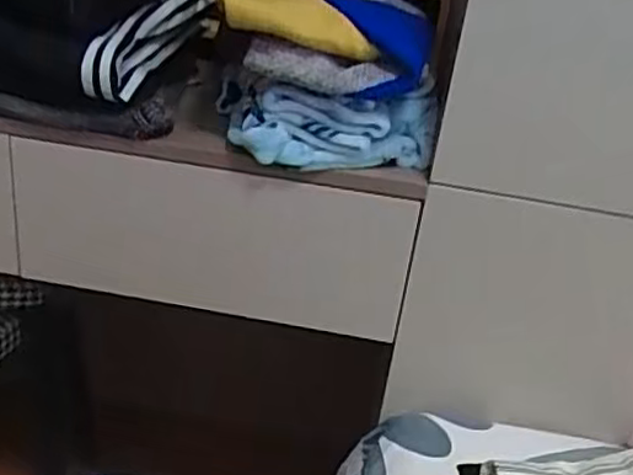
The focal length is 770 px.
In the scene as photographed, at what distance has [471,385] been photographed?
3.373ft

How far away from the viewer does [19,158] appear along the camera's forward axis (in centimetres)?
84.5

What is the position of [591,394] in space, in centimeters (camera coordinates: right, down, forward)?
(35.4, 20.2, 98.8)

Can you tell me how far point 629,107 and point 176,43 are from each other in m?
0.489

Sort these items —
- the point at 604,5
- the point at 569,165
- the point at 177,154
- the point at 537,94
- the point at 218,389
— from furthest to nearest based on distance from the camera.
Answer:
the point at 218,389 → the point at 177,154 → the point at 569,165 → the point at 537,94 → the point at 604,5

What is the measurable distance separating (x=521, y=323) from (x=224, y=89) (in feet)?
1.494

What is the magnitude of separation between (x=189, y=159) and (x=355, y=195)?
180 millimetres

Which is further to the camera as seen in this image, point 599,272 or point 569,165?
point 599,272

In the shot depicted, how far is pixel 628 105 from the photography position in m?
0.663

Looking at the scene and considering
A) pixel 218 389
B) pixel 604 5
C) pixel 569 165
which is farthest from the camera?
pixel 218 389

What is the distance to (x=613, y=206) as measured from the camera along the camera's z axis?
77.7 cm

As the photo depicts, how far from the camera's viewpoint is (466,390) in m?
1.036

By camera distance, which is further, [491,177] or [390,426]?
[390,426]

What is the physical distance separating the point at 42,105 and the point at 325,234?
0.330m

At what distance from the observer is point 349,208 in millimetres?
813

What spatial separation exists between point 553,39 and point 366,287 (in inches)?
13.61

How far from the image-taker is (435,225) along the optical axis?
32.65 inches

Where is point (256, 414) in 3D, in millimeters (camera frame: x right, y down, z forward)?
(-97, 283, 1216)

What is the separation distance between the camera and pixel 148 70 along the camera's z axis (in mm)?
852

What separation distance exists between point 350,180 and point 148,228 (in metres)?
0.235

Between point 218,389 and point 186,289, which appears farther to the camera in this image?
point 218,389

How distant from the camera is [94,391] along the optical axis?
127.3cm

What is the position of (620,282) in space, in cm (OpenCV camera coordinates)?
(33.9, 5.1, 86.6)
